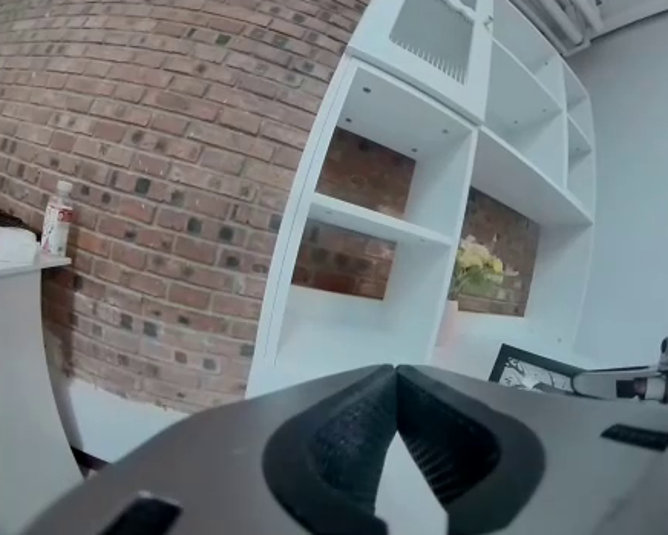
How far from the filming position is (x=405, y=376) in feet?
0.313

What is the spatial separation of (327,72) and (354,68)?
1.239 feet

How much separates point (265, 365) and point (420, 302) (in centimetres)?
29.5

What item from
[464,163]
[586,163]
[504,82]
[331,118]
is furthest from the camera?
[586,163]

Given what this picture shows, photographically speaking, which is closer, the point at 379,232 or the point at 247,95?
the point at 379,232

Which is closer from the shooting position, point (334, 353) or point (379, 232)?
point (334, 353)

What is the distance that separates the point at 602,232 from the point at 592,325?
36.0 cm

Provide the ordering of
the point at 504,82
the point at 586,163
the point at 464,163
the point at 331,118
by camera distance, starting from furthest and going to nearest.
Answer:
1. the point at 586,163
2. the point at 504,82
3. the point at 464,163
4. the point at 331,118

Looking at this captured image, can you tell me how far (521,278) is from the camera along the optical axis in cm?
83.8

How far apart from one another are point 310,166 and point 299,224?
0.270ft

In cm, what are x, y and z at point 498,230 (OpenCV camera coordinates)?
(66.0, -14.4, 76.7)

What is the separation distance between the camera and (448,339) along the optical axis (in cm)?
53.8

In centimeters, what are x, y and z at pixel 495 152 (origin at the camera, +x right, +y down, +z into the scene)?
(36.3, -26.8, 40.5)

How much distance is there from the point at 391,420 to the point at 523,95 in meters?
0.896

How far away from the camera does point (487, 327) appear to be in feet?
2.293

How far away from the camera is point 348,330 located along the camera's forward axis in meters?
0.516

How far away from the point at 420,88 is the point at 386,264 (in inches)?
18.83

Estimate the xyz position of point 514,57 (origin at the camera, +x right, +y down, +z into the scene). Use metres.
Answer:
(0.449, -0.574, 0.347)

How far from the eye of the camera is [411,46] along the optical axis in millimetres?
295

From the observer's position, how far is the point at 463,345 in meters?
0.559

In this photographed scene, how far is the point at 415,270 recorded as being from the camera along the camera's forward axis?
1.531 ft

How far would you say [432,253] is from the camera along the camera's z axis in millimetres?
415

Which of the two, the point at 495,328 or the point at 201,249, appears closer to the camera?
the point at 201,249
